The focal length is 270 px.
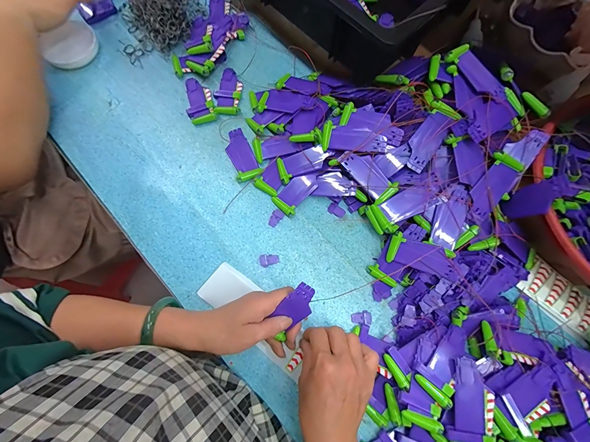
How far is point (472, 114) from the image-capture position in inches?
13.33

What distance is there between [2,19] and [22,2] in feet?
0.174

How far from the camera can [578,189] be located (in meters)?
0.316

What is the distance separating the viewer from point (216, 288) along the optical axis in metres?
0.371

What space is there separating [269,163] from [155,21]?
1.020ft

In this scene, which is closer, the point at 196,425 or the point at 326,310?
the point at 196,425

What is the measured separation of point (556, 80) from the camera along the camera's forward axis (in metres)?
0.369

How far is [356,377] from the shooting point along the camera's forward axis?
0.286 metres

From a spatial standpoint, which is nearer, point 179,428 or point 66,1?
point 179,428

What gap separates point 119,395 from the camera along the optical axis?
20.1 cm

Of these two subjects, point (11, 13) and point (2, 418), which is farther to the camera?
point (11, 13)

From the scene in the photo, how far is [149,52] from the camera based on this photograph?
0.481m

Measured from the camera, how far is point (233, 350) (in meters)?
0.298

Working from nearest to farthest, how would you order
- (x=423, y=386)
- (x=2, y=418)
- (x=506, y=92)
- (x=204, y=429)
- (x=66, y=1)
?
(x=2, y=418)
(x=204, y=429)
(x=423, y=386)
(x=506, y=92)
(x=66, y=1)

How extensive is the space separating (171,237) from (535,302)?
20.38 inches

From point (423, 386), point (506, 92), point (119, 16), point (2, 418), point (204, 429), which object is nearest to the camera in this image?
point (2, 418)

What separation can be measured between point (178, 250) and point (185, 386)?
0.201 metres

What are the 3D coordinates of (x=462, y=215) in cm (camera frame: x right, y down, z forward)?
(22.0, -0.7, 35.5)

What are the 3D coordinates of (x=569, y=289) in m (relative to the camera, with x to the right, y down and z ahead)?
(0.381, 0.095, 0.376)

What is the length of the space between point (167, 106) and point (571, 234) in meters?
0.592

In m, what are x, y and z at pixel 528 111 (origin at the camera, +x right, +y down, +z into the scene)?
(0.306, -0.144, 0.354)

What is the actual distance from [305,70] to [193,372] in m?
0.481

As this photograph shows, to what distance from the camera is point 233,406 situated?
0.275 meters
